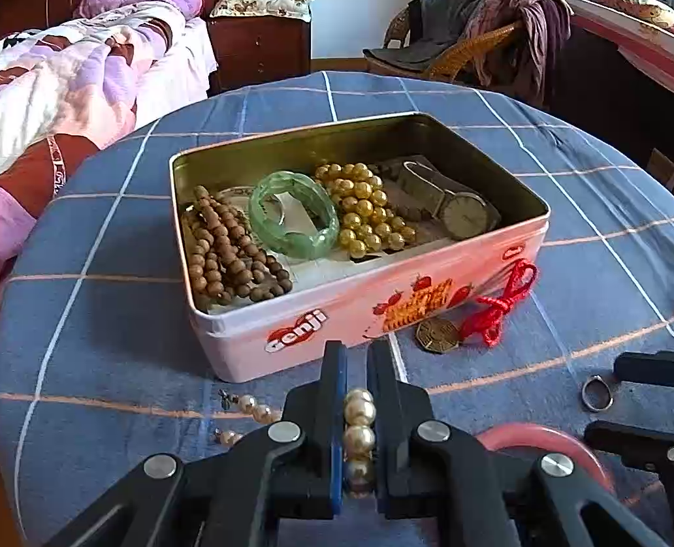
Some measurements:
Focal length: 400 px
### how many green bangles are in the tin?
just one

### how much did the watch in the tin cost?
i can't tell its price from a photo.

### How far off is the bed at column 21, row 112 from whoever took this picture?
About 540 mm.

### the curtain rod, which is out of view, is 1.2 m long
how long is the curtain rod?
1.2 m

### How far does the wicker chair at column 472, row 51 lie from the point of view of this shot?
About 940 mm.

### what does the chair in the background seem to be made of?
wicker or rattan

